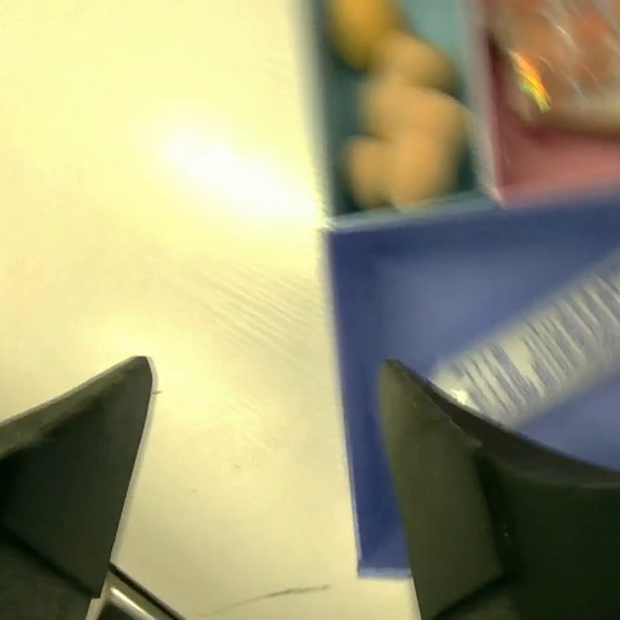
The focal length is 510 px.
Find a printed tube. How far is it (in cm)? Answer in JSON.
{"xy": [581, 342], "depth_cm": 23.4}
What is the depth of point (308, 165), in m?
0.317
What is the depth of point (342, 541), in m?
0.314
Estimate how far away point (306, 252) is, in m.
0.318
